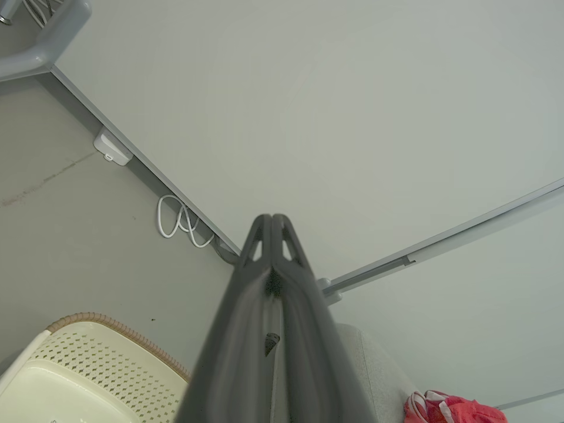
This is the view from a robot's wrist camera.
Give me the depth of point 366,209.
About 796 mm.
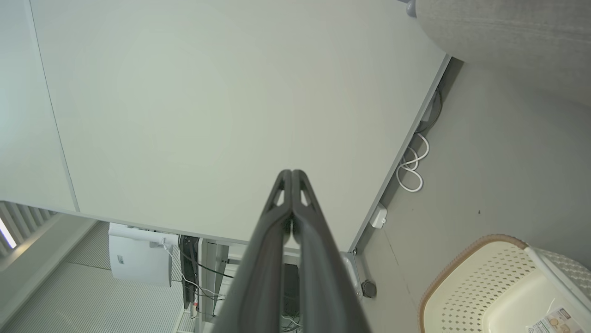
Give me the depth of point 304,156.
About 789 mm.
